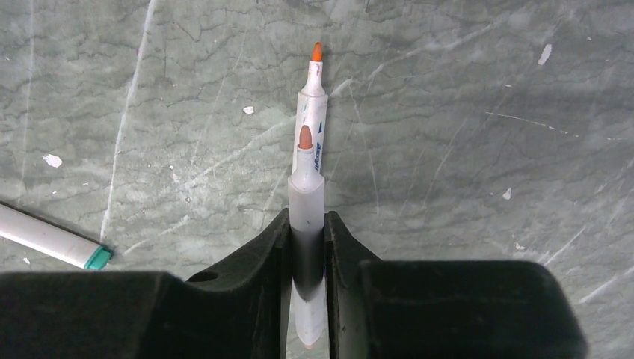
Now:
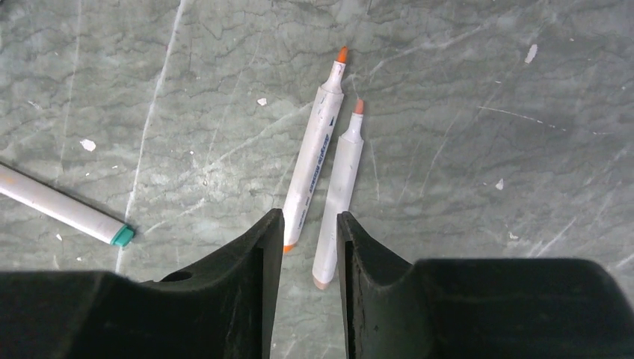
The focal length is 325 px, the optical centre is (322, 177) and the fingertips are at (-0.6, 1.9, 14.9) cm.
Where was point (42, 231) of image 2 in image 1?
[7, 254]
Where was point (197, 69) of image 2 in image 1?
[173, 74]
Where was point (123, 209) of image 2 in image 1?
[98, 229]
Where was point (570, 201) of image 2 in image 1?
[579, 210]
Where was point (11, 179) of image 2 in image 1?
out of view
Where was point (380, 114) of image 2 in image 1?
[380, 122]
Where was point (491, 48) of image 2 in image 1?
[502, 49]
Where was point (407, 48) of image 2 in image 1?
[409, 50]
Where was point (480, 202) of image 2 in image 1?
[486, 213]
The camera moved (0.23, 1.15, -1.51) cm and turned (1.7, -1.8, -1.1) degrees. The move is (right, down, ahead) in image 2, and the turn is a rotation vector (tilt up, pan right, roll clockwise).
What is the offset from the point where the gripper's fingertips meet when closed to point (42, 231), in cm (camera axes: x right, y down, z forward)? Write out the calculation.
Match in image 1: (7, 254)
Lens distortion: small
Corrected for the turn = (7, 254) rotated by (-1.7, 1.8, 1.1) degrees = (23, 256)
Shift in y = 256 - 231 = 25 px
Pixels from centre = 256 - 177 = 79 px
Depth = (focal length * move down - pixels from centre * move ahead) / shift = (325 * 1.15 - 79 * (-1.51)) / 25 = (373.75 - (-119.29)) / 25 = 493.04 / 25 = 19.7 cm
Right of the camera ≈ -17.2 cm
Down from the camera ≈ 3.3 cm
From the fingertips = (right, down, depth) - fingertips = (-17.2, 3.3, 19.7) - (-0.6, 1.9, 14.9) = (-16.6, 1.4, 4.8) cm
Would the fingertips close on that exact spot? no
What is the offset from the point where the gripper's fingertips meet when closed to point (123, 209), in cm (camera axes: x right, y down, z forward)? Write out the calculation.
Match in image 1: (98, 229)
Lens distortion: small
Corrected for the turn = (98, 229) rotated by (-1.7, 1.8, 1.1) degrees = (111, 234)
Shift in y = 234 - 209 = 25 px
Pixels from centre = 234 - 177 = 57 px
Depth = (focal length * move down - pixels from centre * move ahead) / shift = (325 * 1.15 - 57 * (-1.51)) / 25 = (373.75 - (-86.07)) / 25 = 459.82 / 25 = 18.4 cm
Right of the camera = (x - centre x) * depth / focal length = (123 - 322) * 18.4 / 325 = -11.3 cm
Down from the camera = (y - centre y) * depth / focal length = (209 - 177) * 18.4 / 325 = 1.8 cm
From the fingertips = (right, down, depth) - fingertips = (-11.3, 1.8, 18.4) - (-0.6, 1.9, 14.9) = (-10.7, -0.1, 3.5) cm
Would the fingertips close on that exact spot? no
